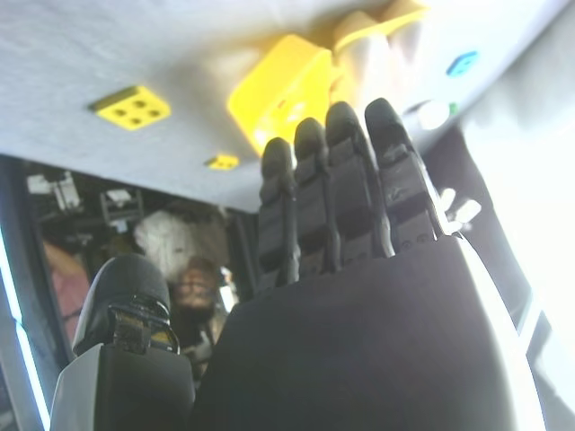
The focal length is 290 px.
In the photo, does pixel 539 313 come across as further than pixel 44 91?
Yes

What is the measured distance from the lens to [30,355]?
13.63 inches

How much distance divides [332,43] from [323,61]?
0.043 meters

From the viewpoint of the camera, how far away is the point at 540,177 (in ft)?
1.570

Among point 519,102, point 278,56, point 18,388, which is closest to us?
point 278,56

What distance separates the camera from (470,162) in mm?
589

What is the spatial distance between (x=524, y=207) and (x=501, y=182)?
59 millimetres

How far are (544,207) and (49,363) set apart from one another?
0.759m

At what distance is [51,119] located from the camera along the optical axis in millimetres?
218

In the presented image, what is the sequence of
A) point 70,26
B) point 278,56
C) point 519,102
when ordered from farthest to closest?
1. point 519,102
2. point 278,56
3. point 70,26

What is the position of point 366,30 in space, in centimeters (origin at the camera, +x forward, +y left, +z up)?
(21.3, -4.2, 14.3)

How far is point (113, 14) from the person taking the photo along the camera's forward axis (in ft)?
0.534

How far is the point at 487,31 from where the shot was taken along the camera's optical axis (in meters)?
0.314

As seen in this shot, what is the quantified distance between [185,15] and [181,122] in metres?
0.117

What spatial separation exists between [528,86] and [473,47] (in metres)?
0.148

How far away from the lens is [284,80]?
207mm

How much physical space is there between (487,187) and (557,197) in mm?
123

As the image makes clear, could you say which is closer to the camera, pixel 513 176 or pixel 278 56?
pixel 278 56

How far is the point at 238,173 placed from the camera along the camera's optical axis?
46.1 cm

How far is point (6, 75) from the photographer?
172 mm

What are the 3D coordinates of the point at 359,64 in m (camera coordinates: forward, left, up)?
(0.223, -0.040, 0.125)

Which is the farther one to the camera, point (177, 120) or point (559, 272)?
point (559, 272)

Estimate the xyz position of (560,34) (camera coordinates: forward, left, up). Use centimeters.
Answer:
(33.8, -29.8, 23.0)
